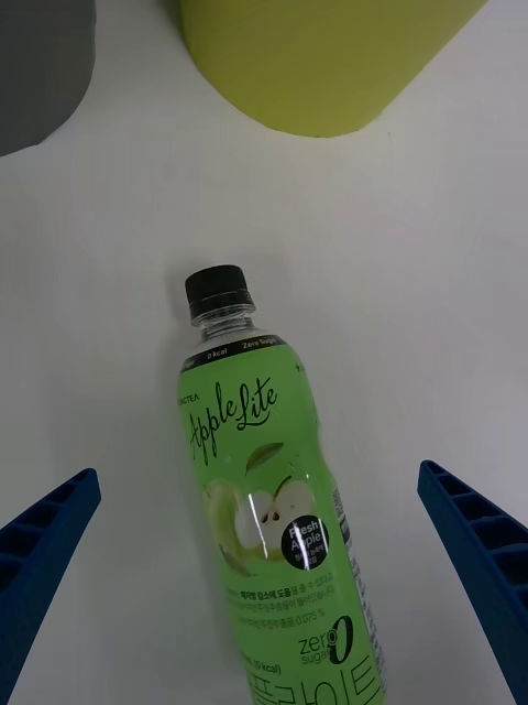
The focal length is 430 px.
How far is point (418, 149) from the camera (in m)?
0.305
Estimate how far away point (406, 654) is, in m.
0.240
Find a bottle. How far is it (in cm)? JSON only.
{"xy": [271, 486], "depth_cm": 17.7}
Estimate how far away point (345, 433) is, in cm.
25.3
